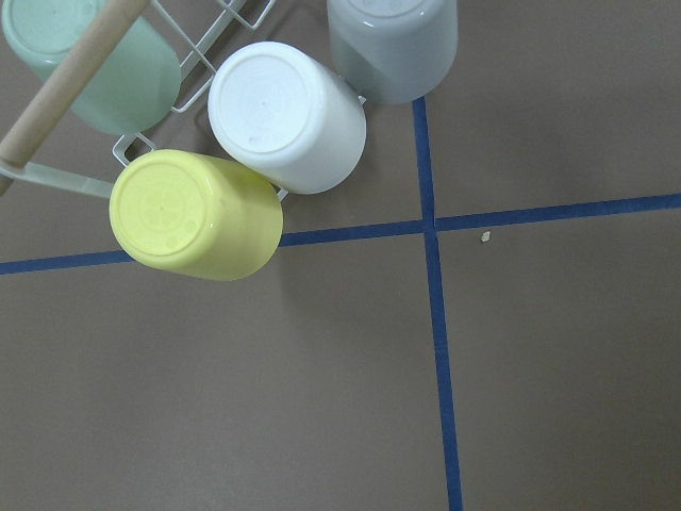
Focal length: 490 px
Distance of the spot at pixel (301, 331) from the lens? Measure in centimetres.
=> about 38.0 centimetres
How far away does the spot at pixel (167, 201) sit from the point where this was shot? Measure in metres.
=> about 0.229 metres
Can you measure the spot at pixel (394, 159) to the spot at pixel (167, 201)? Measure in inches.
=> about 7.5 inches
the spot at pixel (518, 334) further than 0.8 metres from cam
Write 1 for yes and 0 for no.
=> 0
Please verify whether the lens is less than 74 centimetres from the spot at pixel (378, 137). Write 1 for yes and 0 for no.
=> 1
